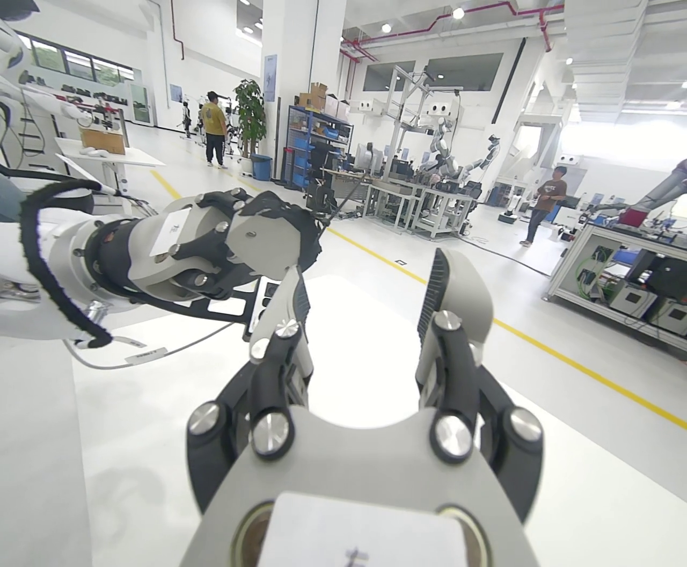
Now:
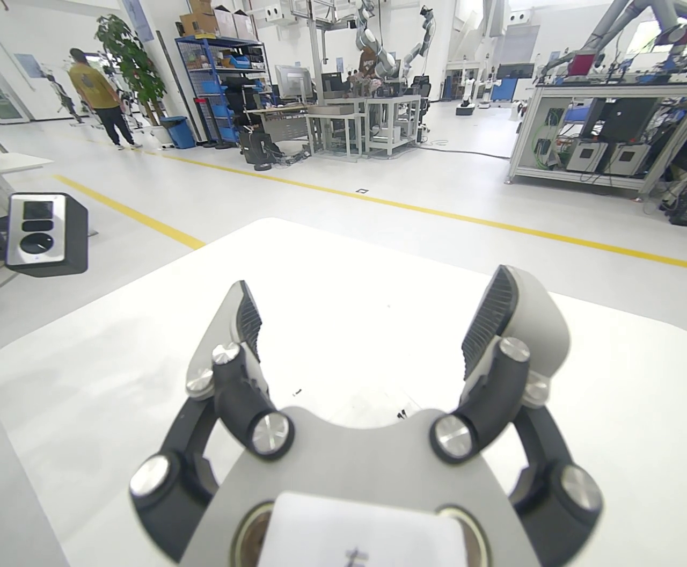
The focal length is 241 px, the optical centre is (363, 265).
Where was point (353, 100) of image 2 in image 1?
[413, 185]
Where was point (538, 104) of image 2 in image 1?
[587, 239]
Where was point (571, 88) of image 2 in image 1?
[622, 235]
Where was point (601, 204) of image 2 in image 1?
[645, 355]
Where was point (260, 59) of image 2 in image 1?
[346, 135]
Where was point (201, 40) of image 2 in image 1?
[308, 111]
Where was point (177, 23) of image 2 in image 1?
[296, 96]
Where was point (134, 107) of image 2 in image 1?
[234, 139]
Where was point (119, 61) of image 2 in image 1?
[241, 108]
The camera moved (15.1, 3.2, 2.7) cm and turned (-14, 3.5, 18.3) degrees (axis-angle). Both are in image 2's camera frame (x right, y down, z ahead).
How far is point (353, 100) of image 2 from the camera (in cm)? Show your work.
Same point in image 1: (413, 185)
Lens distortion: small
With the camera's turn undone = (413, 185) rotated by (14, -3.5, -18.3) degrees = (362, 103)
Shift in x = 362 − 353 = 9 px, too small to triangulate
Depth ≈ 354.7 cm
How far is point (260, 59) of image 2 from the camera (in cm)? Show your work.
Same point in image 1: (346, 135)
Lens distortion: small
With the camera's turn undone = (346, 135) rotated by (14, -3.5, -18.3) degrees = (268, 62)
Shift in x = 268 − 260 = 8 px, too small to triangulate
Depth ≈ 441.9 cm
